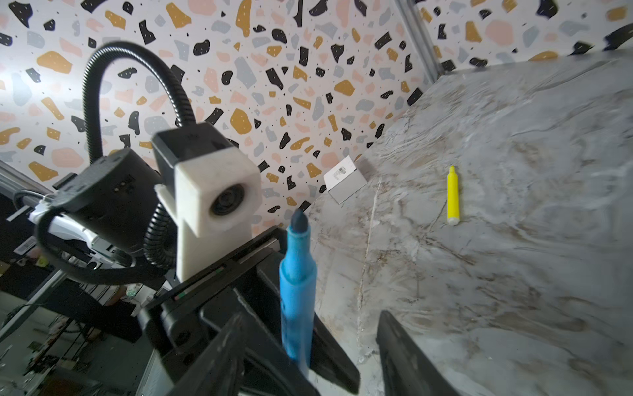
How far is the blue pen at (x=297, y=268) from the end effector fingertips?
[A] 2.9 cm
[B] 6.1 cm
[C] 4.2 cm
[A] 2.9 cm
Is the yellow pen at (x=453, y=190) left or right of the robot hand?
[A] left
[B] right
[B] right
How far should I advance the hand so its fingertips are level with the yellow pen at (x=453, y=190)?
[A] 26.9 cm
[B] 15.8 cm
[C] 9.3 cm
[D] 5.4 cm
[A] 26.9 cm
